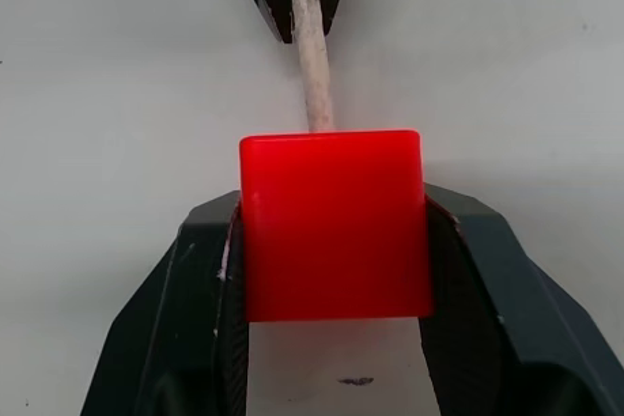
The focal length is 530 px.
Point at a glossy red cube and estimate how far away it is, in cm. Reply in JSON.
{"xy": [333, 227], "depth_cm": 8.0}
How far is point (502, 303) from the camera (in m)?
0.061
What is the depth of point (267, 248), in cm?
8.1
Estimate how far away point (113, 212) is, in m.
0.104
